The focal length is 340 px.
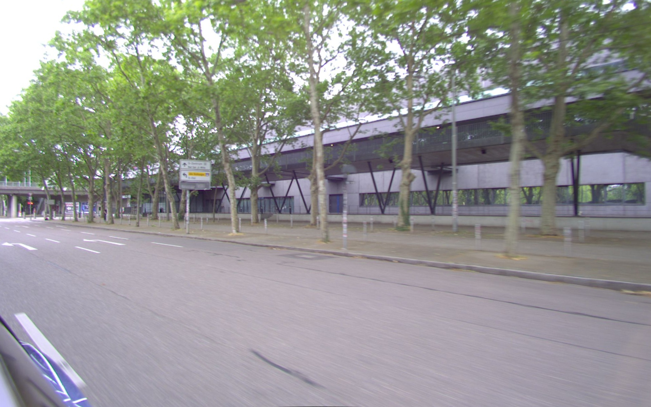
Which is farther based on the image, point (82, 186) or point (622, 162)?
point (82, 186)

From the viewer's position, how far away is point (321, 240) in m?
16.7

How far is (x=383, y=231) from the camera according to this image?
20.6 m

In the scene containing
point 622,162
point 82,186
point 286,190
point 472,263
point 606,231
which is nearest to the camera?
point 472,263

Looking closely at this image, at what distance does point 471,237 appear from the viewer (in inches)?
644

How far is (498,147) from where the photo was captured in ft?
76.9

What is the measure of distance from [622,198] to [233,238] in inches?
1209

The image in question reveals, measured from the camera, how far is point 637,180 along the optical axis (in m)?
26.8

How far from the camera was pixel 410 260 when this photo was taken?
34.0 ft

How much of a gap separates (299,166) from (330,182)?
44.6 ft

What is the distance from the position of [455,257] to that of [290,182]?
4418 cm

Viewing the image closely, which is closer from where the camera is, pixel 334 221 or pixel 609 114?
pixel 609 114

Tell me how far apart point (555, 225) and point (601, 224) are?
6.28 metres

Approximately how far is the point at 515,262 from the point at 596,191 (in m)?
26.3

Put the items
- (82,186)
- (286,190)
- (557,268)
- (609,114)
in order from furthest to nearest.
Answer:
(82,186), (286,190), (609,114), (557,268)

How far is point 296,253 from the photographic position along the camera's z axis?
13.0 metres

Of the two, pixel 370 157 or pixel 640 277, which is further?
pixel 370 157

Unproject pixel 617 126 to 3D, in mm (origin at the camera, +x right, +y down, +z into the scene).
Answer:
(14460, -3608, 16453)

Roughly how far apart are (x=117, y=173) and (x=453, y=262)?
186ft

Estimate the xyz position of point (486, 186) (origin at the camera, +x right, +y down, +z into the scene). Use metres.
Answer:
(16.84, -1.55, 34.25)

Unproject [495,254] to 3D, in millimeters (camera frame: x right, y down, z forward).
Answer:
(5640, 1618, 10886)

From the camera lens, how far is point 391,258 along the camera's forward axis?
10.9 metres

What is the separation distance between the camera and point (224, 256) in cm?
1122
